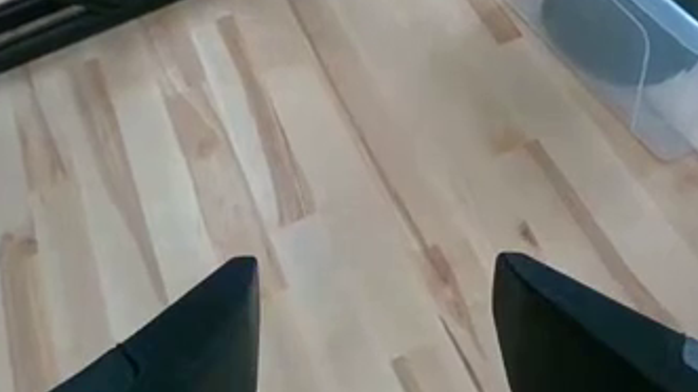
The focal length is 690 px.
The actual distance between the spot at (112, 41) and the spot at (667, 51) is close to 49.1 centimeters.
Measured in 3D, the distance from the spot at (344, 131) to the spot at (587, 359) is 49.3 centimeters.
Comparing the spot at (112, 41) with the spot at (283, 260), the object at greater depth is the spot at (112, 41).
